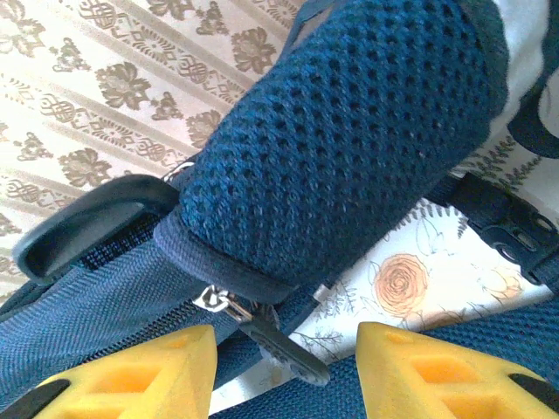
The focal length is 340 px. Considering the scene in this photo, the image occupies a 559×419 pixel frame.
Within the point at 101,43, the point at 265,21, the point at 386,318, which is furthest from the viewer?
the point at 265,21

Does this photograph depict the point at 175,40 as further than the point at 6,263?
No

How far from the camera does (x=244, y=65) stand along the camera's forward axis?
0.515 metres

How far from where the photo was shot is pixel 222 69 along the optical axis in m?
0.507

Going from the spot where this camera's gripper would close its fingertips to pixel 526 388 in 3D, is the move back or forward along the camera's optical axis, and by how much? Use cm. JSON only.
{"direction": "back", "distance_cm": 3.5}

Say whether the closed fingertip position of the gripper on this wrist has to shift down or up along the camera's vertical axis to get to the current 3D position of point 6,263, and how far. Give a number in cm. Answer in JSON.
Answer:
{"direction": "down", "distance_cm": 5.0}

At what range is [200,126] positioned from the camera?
537 millimetres

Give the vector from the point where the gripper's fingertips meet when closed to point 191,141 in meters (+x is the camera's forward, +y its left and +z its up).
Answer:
(0.451, 0.146, 0.143)

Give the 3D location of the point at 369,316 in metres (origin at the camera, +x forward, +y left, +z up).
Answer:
(0.211, -0.055, -0.067)

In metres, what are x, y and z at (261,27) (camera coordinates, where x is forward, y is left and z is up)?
(0.498, 0.030, 0.267)

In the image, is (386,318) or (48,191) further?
(48,191)

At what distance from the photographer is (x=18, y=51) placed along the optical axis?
1.348ft

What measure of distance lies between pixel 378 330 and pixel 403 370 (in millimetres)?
19

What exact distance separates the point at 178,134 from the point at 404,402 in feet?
1.729

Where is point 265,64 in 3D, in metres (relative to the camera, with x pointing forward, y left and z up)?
(0.526, 0.026, 0.224)

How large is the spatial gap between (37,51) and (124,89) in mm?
103

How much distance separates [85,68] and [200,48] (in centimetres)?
15.4

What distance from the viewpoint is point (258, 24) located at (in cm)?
49.5

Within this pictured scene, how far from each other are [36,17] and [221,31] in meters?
0.223

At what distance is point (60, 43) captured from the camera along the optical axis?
1.382 ft

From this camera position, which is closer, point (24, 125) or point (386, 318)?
point (386, 318)

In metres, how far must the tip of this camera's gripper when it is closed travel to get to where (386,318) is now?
0.129

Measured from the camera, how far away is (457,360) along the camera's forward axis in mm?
70

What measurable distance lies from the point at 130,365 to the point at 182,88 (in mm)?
491

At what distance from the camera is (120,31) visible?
438 millimetres

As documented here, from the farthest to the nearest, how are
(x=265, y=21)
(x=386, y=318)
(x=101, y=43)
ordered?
(x=265, y=21)
(x=101, y=43)
(x=386, y=318)

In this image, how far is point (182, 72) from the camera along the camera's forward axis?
48.8 centimetres
